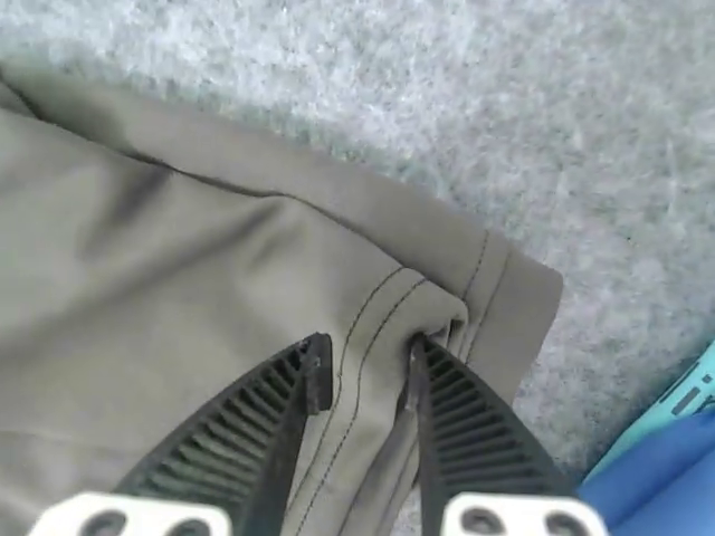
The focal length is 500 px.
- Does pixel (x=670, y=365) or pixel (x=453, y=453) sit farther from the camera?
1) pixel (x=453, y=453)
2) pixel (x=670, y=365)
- 2) pixel (x=670, y=365)
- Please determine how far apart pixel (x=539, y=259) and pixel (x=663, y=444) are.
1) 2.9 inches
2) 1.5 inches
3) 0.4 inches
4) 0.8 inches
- 1) 2.9 inches
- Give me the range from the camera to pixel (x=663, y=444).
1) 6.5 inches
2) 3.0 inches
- 1) 6.5 inches
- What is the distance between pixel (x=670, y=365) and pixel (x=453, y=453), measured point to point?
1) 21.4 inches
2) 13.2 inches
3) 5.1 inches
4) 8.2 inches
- 3) 5.1 inches
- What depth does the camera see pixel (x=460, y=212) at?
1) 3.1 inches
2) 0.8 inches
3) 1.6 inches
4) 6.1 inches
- 4) 6.1 inches
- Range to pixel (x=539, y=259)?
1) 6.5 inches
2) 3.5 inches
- 1) 6.5 inches
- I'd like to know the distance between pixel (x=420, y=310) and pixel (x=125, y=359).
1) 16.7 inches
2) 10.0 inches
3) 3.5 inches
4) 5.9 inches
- 3) 3.5 inches
